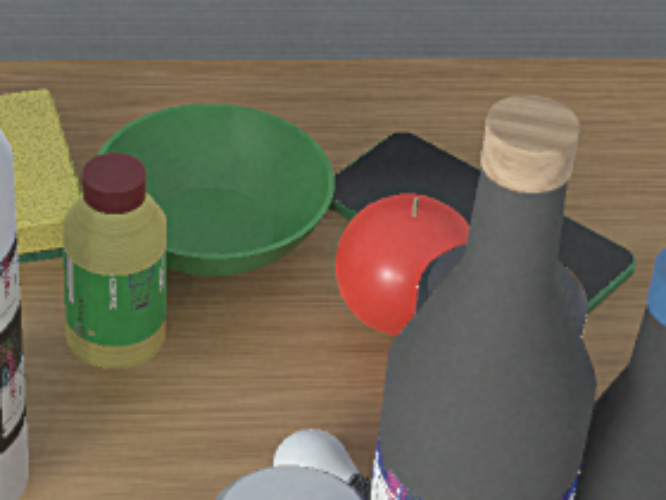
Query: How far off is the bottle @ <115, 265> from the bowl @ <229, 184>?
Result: 6.3 in
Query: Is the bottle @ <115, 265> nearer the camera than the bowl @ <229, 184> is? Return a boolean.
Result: true
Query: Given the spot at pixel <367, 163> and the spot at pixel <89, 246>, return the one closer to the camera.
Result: the spot at pixel <89, 246>
